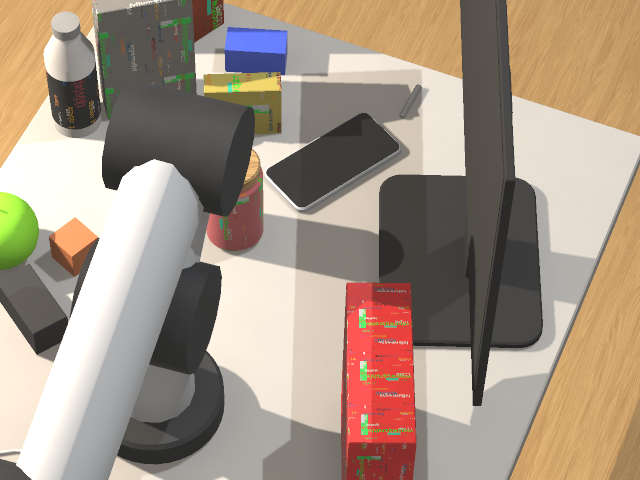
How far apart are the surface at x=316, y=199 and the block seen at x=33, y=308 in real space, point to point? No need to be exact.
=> I'd say 0.3 meters.
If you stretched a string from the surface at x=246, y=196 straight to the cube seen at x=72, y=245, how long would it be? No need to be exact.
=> It comes to 0.2 meters.
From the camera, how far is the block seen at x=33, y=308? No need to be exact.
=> Somewhere near 2.1 meters.
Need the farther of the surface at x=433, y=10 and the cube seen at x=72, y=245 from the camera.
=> The surface at x=433, y=10 is farther.
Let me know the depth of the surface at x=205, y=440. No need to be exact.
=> Approximately 2.0 meters.
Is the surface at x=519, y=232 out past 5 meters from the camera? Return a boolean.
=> false
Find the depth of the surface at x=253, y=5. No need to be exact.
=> The camera is 3.5 meters from the surface at x=253, y=5.
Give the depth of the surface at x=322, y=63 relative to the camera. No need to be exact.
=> Roughly 2.3 meters.
